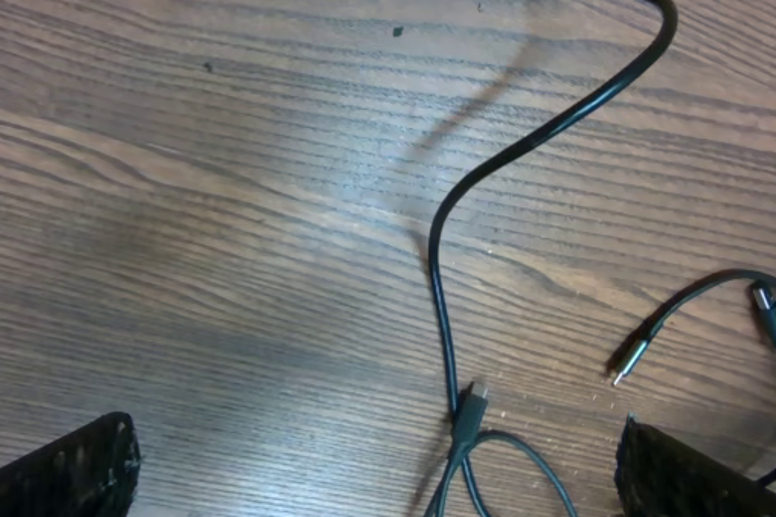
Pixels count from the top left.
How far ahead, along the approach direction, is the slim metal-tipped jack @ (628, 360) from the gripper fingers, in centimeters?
14.8
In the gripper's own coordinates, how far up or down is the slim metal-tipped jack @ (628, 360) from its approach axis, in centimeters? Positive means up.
-9.0
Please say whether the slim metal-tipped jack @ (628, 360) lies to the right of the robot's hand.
Yes
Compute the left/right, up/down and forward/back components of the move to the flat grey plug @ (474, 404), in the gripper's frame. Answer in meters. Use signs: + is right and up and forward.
0.046, -0.102, 0.127
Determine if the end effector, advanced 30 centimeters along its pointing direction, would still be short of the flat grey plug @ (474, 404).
No
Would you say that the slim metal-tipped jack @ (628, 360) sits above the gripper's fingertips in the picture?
Yes
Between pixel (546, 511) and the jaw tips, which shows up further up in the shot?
The jaw tips
